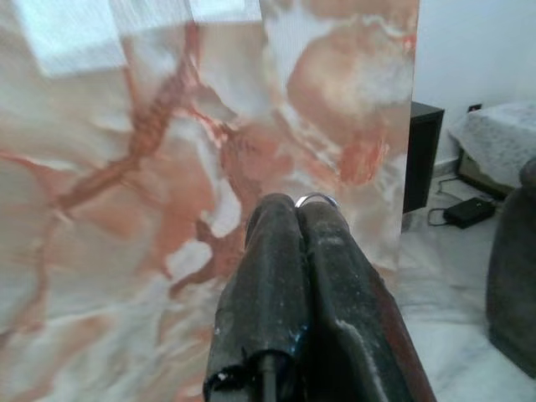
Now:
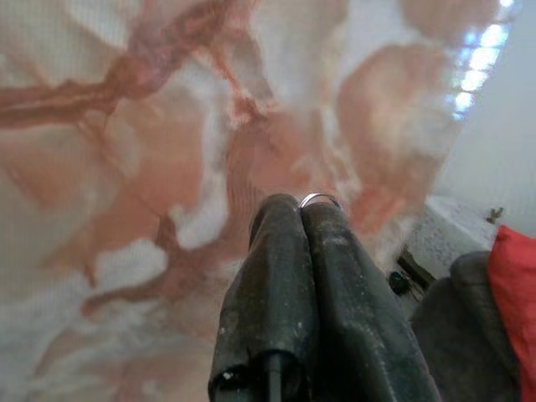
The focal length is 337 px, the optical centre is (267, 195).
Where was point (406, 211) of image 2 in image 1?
[394, 153]
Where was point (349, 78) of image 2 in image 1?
[291, 77]
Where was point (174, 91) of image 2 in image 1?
[171, 140]
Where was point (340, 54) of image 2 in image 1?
[275, 65]
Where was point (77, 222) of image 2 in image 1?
[145, 241]
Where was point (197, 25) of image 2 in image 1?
[168, 96]
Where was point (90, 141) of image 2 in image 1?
[133, 190]
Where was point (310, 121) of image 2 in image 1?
[274, 119]
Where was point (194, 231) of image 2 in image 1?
[222, 223]
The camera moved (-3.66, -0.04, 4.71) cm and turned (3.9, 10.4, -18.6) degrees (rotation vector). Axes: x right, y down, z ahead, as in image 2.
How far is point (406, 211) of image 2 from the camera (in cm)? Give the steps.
Match in image 1: (394, 153)
Lens distortion: small
With the camera's turn undone = (394, 153) rotated by (-3.9, -10.4, 18.6) degrees = (331, 208)
Shift in x = 331 - 406 = -75 px
Pixels from centre = 331 - 267 = 64 px
Depth = (focal length * move right - pixels from centre * move ahead) / shift = (337 * (-3.66) - 64 * 4.71) / (-75) = (-1233.42 - 301.44) / (-75) = -1534.86 / (-75) = 20.5 cm
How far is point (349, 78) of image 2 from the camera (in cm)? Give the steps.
Match in image 1: (291, 77)
Lens distortion: small
With the camera's turn undone = (291, 77) rotated by (-3.9, -10.4, 18.6) degrees = (263, 106)
Shift in x = 263 - 349 = -86 px
Pixels from centre = 263 - 267 = -4 px
Depth = (focal length * move right - pixels from centre * move ahead) / shift = (337 * (-3.66) - (-4) * 4.71) / (-86) = (-1233.42 - (-18.84)) / (-86) = -1214.58 / (-86) = 14.1 cm
